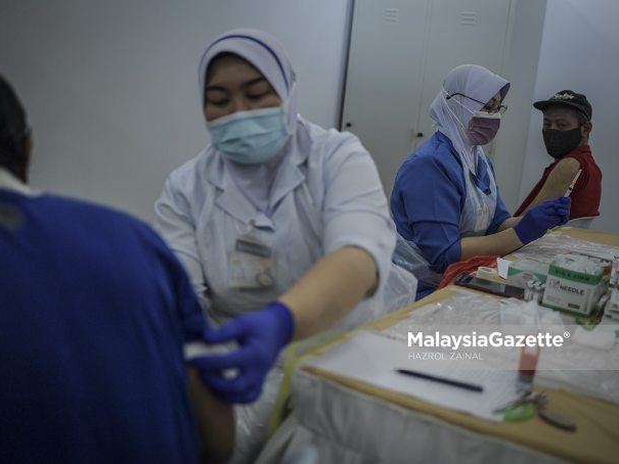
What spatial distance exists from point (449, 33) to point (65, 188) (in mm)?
3148

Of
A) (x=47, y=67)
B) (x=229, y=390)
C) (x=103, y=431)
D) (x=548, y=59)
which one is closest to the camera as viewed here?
(x=103, y=431)

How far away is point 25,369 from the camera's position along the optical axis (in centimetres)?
56

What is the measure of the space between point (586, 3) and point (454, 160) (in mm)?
3013

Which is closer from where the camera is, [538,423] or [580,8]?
[538,423]

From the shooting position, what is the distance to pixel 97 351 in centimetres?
59

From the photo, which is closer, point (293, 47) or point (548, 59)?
point (293, 47)

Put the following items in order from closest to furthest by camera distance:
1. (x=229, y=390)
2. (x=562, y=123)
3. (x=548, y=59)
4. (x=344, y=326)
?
(x=229, y=390)
(x=344, y=326)
(x=562, y=123)
(x=548, y=59)

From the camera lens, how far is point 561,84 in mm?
4183

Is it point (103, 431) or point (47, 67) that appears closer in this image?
point (103, 431)

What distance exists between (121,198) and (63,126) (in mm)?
451

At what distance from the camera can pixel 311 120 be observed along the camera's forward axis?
4005 millimetres

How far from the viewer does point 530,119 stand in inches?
169

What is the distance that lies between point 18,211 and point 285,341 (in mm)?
442

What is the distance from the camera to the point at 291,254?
1214 mm

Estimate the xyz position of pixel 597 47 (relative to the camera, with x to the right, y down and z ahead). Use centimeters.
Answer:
(226, -145, 408)

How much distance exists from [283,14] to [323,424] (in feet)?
9.92

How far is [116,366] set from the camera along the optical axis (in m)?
0.60

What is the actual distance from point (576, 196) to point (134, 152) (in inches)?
89.6

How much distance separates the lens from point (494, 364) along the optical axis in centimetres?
100

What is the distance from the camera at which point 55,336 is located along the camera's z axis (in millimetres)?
567

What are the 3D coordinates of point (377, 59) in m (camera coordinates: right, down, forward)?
(0.55, -1.40, 4.17)

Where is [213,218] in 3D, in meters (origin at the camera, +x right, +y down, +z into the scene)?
(-0.23, -0.03, 1.23)
